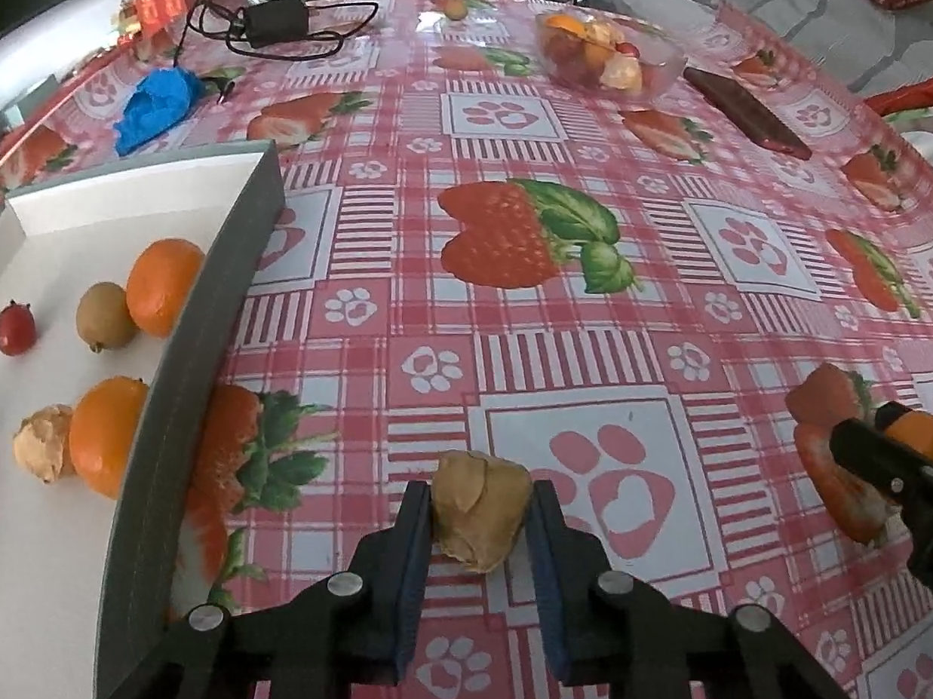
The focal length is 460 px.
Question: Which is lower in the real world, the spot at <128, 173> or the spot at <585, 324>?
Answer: It's the spot at <585, 324>.

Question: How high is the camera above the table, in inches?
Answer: It's 5.1 inches up.

